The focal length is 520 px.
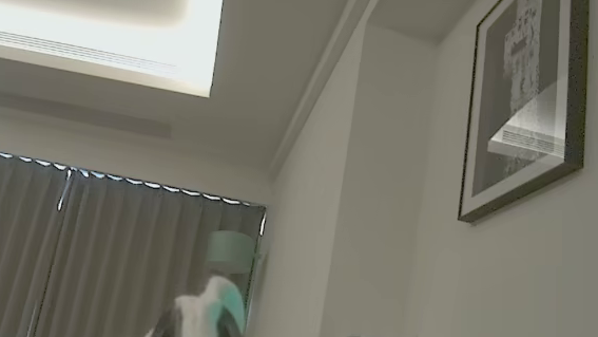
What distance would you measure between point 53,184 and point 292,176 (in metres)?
1.779

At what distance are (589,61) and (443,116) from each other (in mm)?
708

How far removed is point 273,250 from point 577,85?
80.82 inches

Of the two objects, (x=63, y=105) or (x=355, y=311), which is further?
(x=63, y=105)

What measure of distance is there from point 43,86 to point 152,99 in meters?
0.737

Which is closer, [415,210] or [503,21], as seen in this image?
[503,21]

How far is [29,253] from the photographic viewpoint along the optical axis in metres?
3.317

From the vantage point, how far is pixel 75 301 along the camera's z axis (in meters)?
3.277

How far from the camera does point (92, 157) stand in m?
3.688

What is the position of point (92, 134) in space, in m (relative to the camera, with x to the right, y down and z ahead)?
(-1.506, -0.271, 3.752)

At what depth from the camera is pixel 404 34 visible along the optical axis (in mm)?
2137

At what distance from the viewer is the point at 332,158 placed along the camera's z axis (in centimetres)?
212.9

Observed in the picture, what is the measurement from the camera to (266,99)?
3110 mm

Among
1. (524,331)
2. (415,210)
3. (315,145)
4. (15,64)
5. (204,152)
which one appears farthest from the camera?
(204,152)

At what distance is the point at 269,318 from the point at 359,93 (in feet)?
4.100

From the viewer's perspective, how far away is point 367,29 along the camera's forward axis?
211.1 cm

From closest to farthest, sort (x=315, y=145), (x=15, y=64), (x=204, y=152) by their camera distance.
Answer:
(x=315, y=145)
(x=15, y=64)
(x=204, y=152)

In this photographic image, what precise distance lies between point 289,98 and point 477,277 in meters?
1.863

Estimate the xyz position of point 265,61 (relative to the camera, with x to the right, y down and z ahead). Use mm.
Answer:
(-181, -523, 2795)

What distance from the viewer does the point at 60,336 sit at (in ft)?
10.382

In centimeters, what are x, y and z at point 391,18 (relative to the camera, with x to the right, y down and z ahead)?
(31.0, -51.2, 208.4)

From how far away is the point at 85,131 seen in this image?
375.2 centimetres

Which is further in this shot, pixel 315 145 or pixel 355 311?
pixel 315 145
